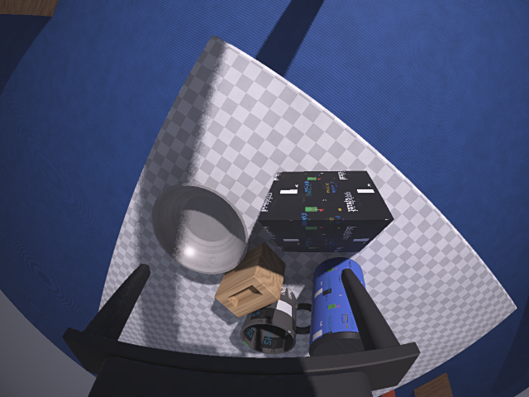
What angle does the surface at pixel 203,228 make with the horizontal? 0°
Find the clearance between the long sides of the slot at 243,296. 1.8cm
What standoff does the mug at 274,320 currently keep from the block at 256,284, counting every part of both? 0.9cm
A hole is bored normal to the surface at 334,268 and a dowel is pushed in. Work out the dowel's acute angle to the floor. 0°
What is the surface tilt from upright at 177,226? 48°
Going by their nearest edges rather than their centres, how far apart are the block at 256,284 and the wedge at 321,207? 0.9cm
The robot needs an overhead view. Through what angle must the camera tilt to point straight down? 26°
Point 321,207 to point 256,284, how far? 12.2cm
